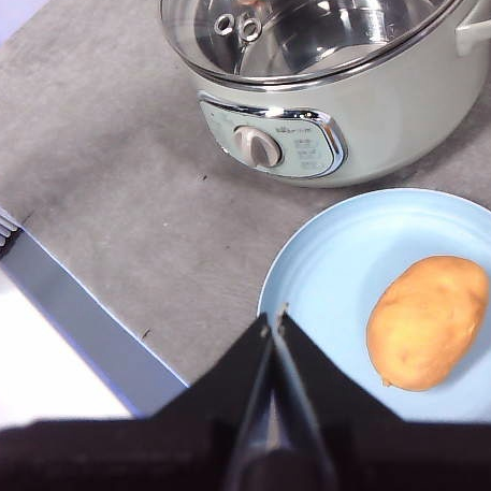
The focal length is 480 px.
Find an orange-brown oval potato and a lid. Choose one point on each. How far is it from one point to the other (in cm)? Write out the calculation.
Orange-brown oval potato: pixel (423, 323), depth ≈ 28.8 cm
Lid: pixel (257, 29), depth ≈ 44.0 cm
Offset in the image plane ≈ 26.0 cm
Depth offset = 44.0 − 28.8 = 15.2 cm
Total distance = √(offset in the image plane² + depth offset²) = √(26.0² + 15.2²) = 30.1 cm
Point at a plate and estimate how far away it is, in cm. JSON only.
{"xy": [333, 270], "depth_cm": 38.1}
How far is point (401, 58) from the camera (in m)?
0.300
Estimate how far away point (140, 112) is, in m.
0.552
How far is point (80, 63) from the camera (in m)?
0.635
